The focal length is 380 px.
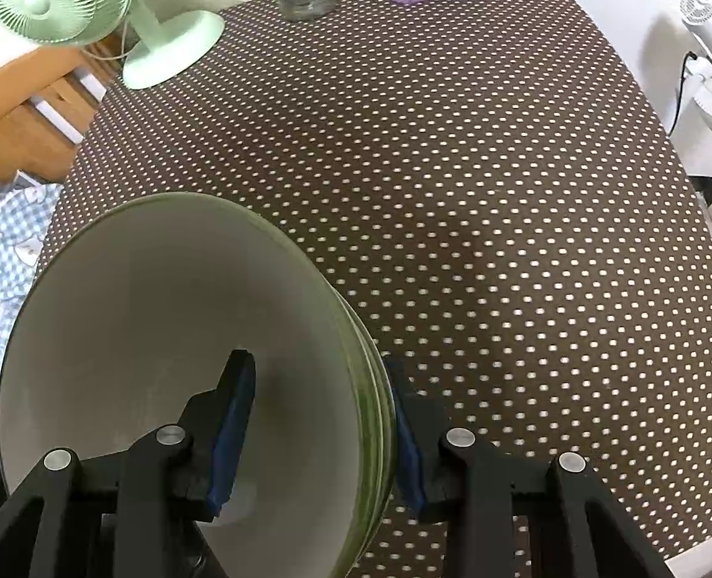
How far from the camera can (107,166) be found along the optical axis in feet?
1.224

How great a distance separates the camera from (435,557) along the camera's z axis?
0.654 ft

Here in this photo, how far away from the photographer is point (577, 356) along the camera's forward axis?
0.227m

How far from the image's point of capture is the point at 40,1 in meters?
0.209

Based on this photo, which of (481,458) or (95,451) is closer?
(481,458)

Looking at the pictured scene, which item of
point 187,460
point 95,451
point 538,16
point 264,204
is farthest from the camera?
point 538,16

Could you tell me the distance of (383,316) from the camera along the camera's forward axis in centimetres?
26.0

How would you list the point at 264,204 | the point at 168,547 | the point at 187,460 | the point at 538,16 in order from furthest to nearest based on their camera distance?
the point at 538,16
the point at 264,204
the point at 187,460
the point at 168,547

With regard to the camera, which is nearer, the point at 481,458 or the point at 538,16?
the point at 481,458

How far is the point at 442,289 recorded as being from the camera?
25.9cm

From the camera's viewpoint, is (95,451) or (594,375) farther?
(594,375)

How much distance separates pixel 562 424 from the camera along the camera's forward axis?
215mm

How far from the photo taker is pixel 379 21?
0.375 meters

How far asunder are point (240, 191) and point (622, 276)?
0.321 meters

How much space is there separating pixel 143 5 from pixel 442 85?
0.409 meters

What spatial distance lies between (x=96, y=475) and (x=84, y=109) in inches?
32.78

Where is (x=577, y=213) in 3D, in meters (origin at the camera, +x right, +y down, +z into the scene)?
(0.174, -0.055, 0.259)

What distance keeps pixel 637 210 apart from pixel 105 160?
0.564 meters

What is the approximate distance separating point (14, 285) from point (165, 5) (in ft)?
2.227

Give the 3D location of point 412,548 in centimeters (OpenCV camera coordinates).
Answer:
(4.1, 16.7, 20.4)

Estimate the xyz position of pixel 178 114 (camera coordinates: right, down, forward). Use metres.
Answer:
(-0.204, -0.203, 0.377)

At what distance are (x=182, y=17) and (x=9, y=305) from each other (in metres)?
0.689

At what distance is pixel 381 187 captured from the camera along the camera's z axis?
0.294 meters
